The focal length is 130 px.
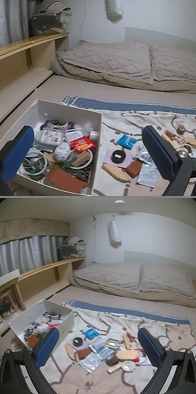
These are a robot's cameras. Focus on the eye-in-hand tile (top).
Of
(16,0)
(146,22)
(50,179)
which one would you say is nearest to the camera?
(50,179)

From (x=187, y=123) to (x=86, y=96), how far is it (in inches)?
23.58

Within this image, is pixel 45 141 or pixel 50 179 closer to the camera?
pixel 50 179

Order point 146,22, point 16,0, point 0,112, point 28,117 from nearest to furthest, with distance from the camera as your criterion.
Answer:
1. point 28,117
2. point 0,112
3. point 16,0
4. point 146,22

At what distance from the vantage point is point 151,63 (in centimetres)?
96.5

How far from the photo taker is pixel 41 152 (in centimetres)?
35.5

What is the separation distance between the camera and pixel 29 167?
11.29 inches

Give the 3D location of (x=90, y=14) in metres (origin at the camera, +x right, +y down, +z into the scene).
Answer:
(-0.055, -0.793, 1.059)

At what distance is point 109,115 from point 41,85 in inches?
20.82

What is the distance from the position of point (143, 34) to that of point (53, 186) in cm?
129.9

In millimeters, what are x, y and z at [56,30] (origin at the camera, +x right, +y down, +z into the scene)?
(-355, -580, 972)

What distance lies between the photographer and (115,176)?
350 mm

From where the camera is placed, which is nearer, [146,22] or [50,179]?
[50,179]

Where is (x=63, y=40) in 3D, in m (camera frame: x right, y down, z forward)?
(-0.349, -0.593, 1.208)

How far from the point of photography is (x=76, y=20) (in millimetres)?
1099

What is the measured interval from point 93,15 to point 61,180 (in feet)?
4.157

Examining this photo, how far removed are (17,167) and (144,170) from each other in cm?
41.1

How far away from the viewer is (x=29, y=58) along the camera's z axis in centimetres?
99.7

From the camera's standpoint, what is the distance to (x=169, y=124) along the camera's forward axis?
551mm

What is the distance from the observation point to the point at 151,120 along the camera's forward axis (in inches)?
22.66

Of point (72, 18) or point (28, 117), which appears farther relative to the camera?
point (72, 18)

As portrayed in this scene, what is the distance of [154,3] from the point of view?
0.905 metres

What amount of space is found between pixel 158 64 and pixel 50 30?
95.2cm
